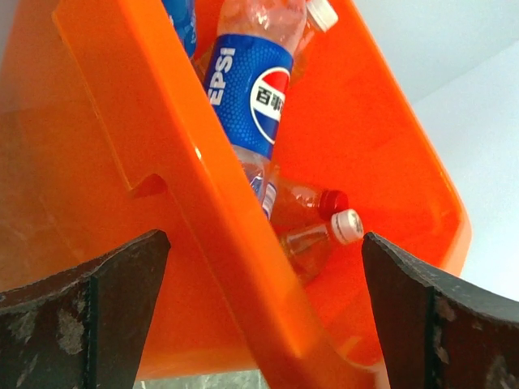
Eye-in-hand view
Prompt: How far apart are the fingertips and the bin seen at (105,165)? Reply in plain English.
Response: About 3.2 inches.

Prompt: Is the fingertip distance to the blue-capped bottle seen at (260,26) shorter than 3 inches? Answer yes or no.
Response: no

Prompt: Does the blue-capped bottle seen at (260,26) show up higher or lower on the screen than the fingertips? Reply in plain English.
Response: In the camera image, the blue-capped bottle seen at (260,26) appears higher than the fingertips.

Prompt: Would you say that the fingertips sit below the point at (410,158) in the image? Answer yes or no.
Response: Yes.

